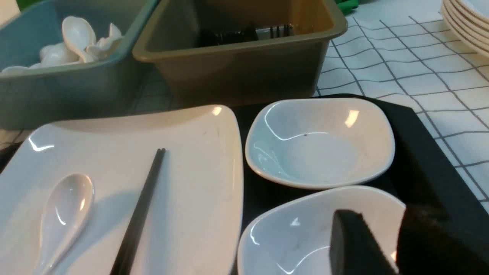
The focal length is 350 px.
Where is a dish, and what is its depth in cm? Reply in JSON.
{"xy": [323, 151], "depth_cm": 35.0}
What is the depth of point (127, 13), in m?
0.59
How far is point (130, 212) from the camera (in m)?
0.32
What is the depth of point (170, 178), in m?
0.35
